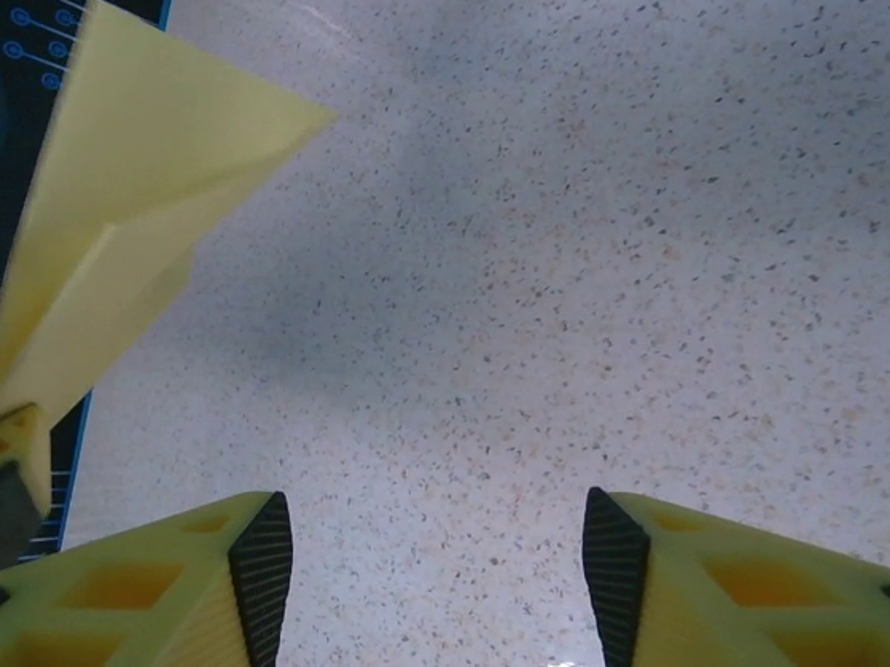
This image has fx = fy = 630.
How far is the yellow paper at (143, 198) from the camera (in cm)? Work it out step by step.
Actual size ≈ 15.2 cm
Edges: (42, 408), (213, 56)
Size in pixels = √((213 − 42)² + (408 − 56)²) = 391 px
Distance from the camera = focal length × actual size / size in pixels = 630 × 15.2 / 391 = 24.5 cm
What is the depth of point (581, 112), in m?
0.286
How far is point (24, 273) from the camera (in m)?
0.217
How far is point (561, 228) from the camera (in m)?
0.283
